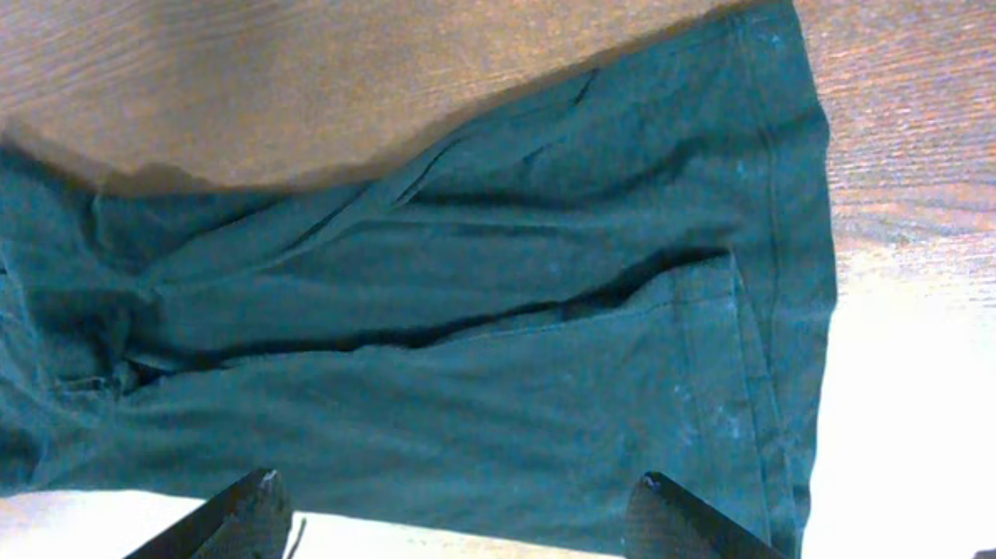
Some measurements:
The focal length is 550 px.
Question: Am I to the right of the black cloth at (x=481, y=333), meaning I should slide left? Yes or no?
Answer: No.

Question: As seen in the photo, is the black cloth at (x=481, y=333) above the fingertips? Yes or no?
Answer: Yes.

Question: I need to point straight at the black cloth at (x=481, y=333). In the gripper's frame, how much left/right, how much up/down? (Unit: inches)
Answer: 0.5 in to the right, 2.5 in down.

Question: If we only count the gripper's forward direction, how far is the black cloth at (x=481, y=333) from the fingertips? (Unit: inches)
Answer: Around 7.1 in.

